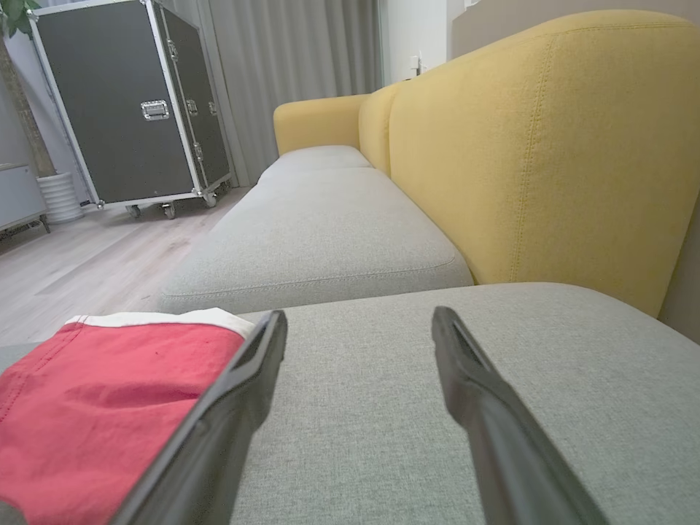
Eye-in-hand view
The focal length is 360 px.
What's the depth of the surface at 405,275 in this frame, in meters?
That's 0.609 meters.
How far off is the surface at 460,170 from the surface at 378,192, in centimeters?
About 36.8 centimeters apart.
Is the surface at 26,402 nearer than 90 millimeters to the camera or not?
Nope
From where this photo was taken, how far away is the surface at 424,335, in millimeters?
Somewhere near 341 millimeters.
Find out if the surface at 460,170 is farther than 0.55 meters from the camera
Yep
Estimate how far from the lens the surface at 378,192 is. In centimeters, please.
The depth is 104.4 centimeters.
